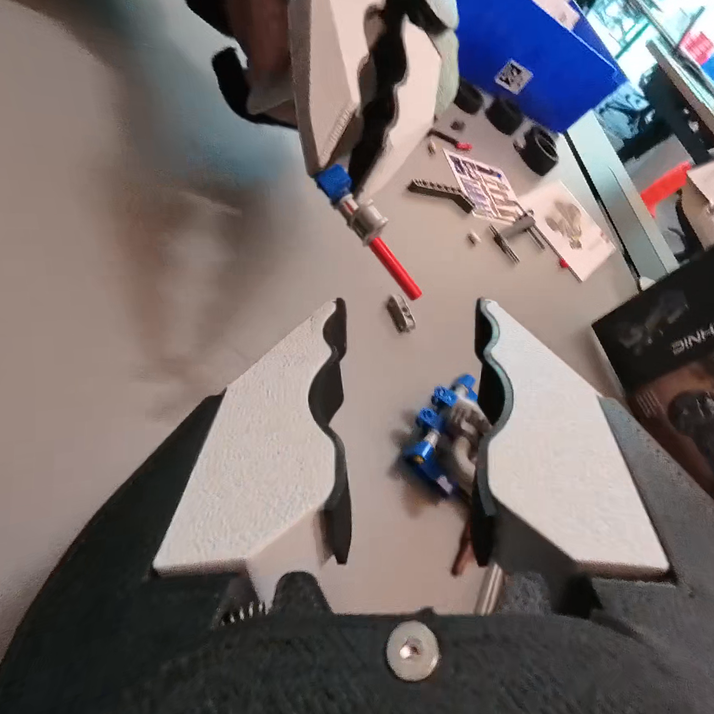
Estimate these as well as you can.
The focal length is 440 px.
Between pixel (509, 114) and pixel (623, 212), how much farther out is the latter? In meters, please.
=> 0.106 meters
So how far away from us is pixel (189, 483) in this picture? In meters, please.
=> 0.078 meters
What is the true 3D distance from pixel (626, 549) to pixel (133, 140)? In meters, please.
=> 0.268 meters
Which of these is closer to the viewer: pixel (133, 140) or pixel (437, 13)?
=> pixel (437, 13)
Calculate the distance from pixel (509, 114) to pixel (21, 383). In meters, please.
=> 0.509 meters
